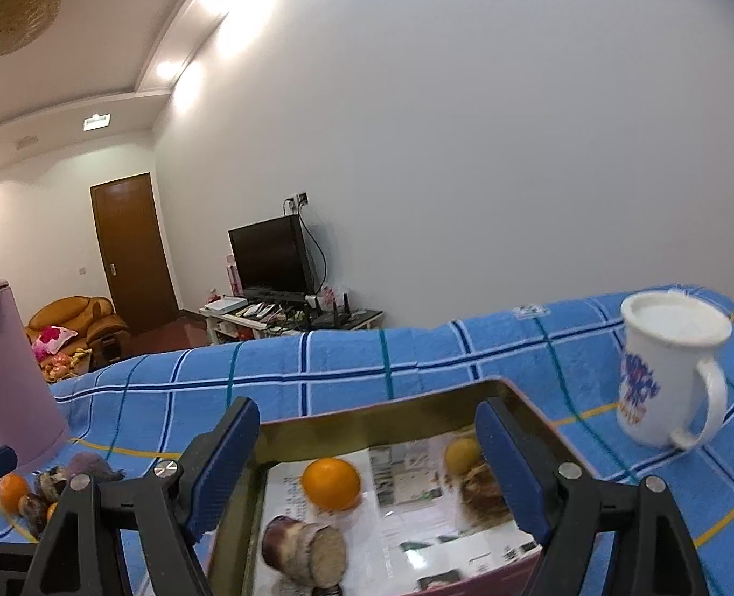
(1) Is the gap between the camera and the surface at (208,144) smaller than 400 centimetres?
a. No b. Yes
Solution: b.
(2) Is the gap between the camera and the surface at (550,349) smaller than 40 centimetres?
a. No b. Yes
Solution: b.
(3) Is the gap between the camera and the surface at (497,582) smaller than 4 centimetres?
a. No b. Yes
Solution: a.
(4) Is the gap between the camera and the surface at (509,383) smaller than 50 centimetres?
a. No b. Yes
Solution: b.
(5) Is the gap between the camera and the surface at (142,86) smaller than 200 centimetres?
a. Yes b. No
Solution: b.
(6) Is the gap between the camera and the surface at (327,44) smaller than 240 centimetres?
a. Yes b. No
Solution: a.
